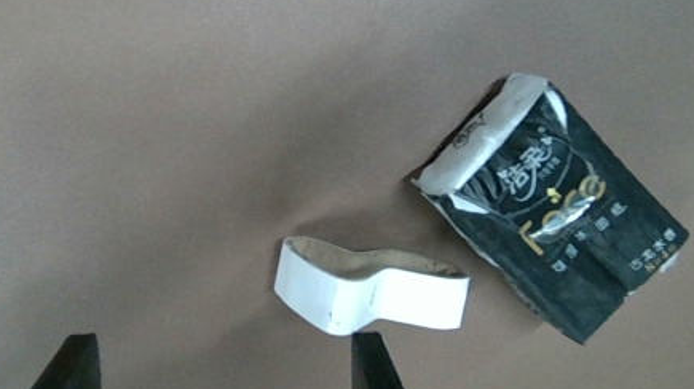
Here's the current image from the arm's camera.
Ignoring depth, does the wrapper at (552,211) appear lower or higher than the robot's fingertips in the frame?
higher

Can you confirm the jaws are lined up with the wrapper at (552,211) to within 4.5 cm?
no

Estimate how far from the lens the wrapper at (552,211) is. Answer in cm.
18.7

